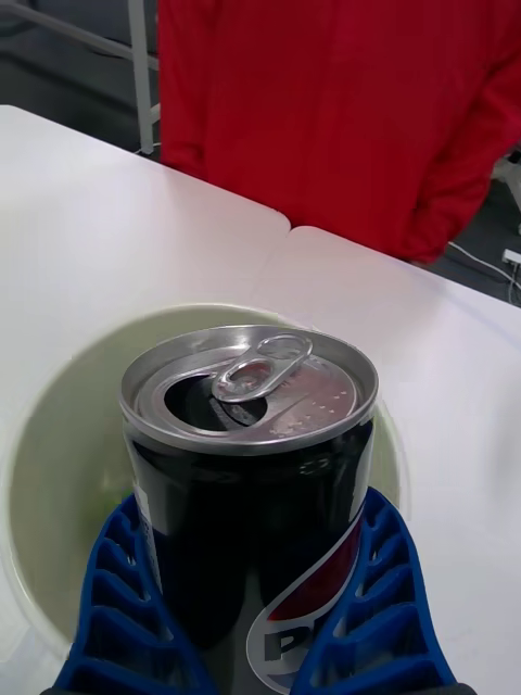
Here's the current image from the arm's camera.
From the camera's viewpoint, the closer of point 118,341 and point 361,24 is point 118,341.
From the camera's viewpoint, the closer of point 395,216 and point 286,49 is point 286,49.
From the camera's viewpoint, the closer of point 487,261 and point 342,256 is point 342,256.
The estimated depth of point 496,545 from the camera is 437 mm.
